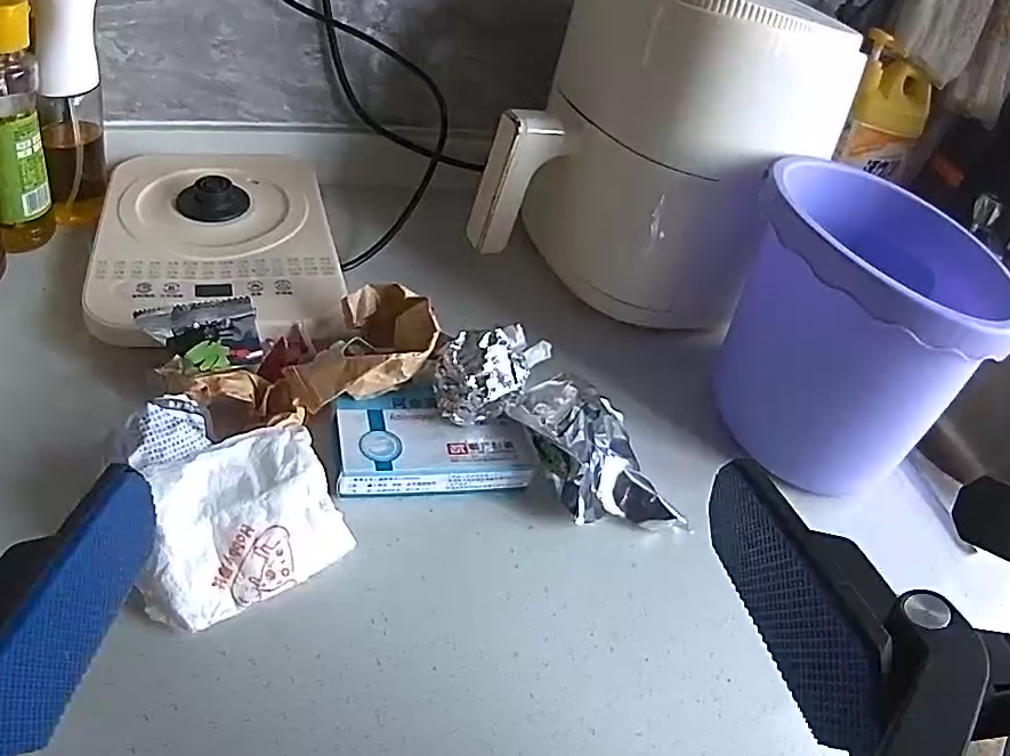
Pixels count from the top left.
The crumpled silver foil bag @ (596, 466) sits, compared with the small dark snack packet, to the right in the photo.
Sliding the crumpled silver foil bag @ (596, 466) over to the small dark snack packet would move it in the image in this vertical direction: up.
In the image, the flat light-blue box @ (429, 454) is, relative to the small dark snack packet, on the right.
